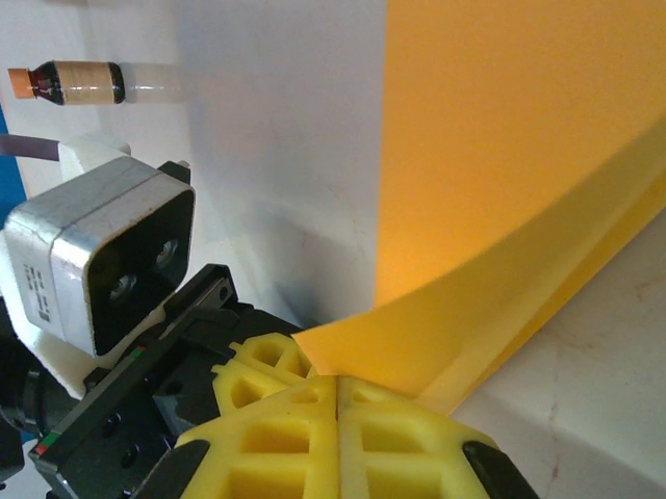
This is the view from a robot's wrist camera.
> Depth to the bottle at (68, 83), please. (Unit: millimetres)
414 millimetres.
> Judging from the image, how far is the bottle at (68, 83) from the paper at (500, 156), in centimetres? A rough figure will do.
47 centimetres.
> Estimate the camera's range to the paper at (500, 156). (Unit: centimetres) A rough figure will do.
9 centimetres.
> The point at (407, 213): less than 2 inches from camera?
No.
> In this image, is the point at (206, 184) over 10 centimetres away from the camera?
Yes.
